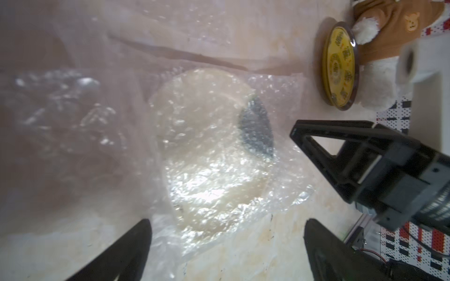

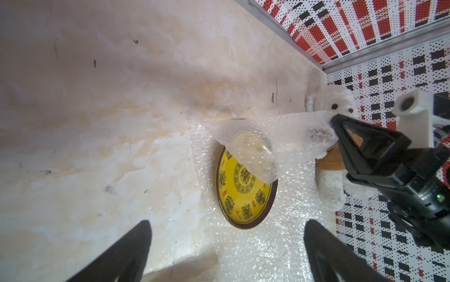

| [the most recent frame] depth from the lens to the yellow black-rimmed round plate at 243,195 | 26.8 cm |
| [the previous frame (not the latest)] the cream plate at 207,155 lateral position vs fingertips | Left 2.1 cm |
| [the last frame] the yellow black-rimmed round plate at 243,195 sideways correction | Right 2.8 cm |
